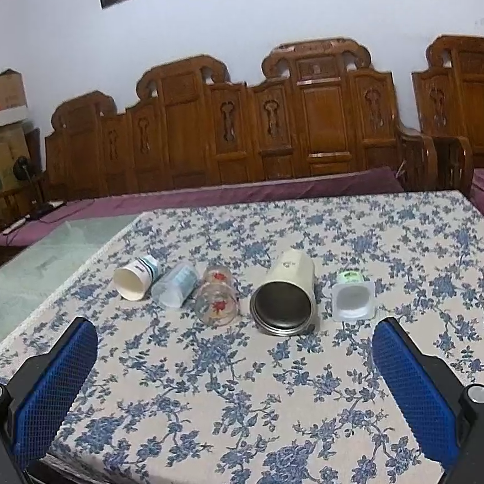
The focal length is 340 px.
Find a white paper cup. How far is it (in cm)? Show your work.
Location: (133, 279)
Opposite edges: (130, 263), (146, 293)
Apparent size = √((146 - 130)² + (293 - 263)²) = 34 px
True size ≈ 6.3 cm
Distance from the camera = focal length · true size / apparent size = 340 · 6.3 / 34 = 63.0 cm
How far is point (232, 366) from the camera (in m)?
0.43
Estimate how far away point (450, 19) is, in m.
1.16
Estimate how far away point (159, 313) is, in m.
0.57
